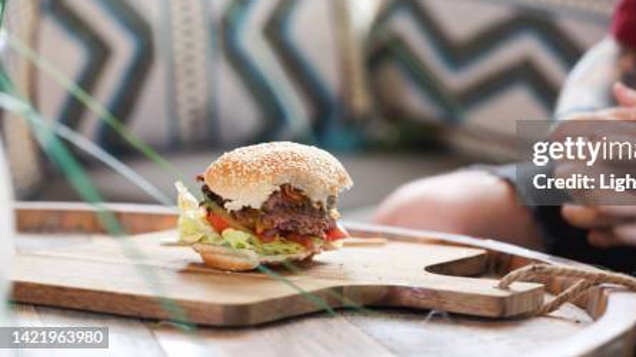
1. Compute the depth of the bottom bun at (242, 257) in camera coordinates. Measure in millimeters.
1147mm
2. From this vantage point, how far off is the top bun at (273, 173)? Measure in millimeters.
1154mm
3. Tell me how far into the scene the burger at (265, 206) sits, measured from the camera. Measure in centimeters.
116.0cm
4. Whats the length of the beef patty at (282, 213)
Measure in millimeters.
92mm
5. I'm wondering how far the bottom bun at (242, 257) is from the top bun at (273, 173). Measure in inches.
2.4in
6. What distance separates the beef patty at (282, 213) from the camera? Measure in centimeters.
116.0cm
